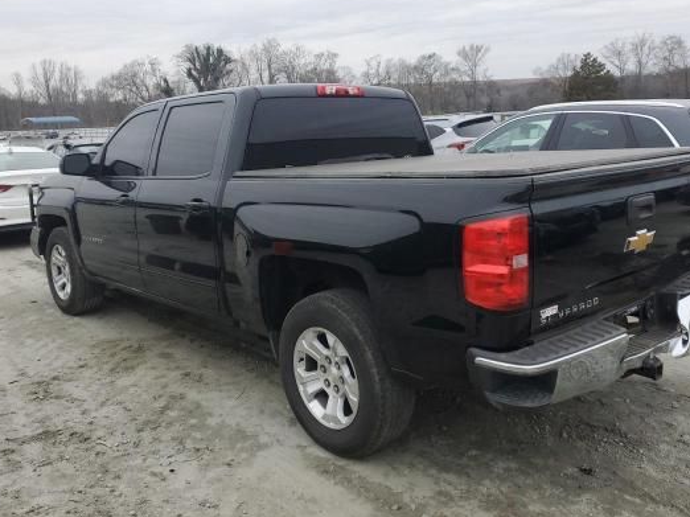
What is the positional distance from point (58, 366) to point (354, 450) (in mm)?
2754

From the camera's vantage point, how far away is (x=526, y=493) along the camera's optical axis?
3046mm

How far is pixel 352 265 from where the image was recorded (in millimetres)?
3078

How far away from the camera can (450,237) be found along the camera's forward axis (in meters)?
2.67

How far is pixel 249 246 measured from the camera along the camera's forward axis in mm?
3692

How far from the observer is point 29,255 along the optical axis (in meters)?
9.76

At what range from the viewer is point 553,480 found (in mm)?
3137

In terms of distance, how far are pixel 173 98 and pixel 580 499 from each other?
11.8ft

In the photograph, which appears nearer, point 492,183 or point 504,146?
point 492,183

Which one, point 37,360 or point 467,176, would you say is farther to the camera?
point 37,360

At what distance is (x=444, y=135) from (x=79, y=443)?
401 inches

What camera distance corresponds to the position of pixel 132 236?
193 inches

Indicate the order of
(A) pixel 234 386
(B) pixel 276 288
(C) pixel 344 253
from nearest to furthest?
(C) pixel 344 253 → (B) pixel 276 288 → (A) pixel 234 386

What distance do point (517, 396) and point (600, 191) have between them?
0.97 metres

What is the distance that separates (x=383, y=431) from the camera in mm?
3183

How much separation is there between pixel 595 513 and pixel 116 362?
11.6ft

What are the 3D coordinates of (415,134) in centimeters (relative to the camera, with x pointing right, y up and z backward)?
(53, 94, -498)

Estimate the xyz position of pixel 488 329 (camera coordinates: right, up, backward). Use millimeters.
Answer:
(572, -284, -2634)

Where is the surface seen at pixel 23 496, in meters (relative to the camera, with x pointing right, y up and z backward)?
(-1.55, -1.14, -3.23)

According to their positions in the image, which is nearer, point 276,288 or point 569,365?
point 569,365

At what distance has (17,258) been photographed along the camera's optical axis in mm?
9582

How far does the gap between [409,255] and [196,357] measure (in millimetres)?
2743

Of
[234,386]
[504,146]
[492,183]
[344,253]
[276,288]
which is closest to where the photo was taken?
[492,183]
